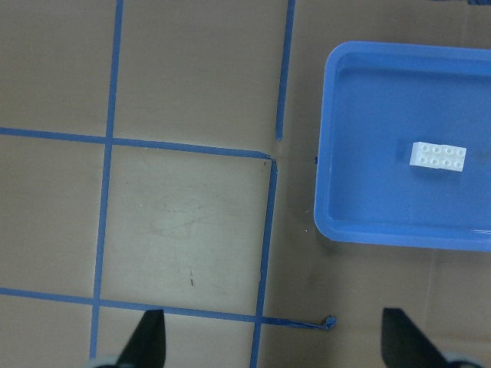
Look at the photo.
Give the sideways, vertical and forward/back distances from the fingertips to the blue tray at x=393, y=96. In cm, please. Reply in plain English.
About 19.0 cm to the right, 14.5 cm up and 34.8 cm forward.

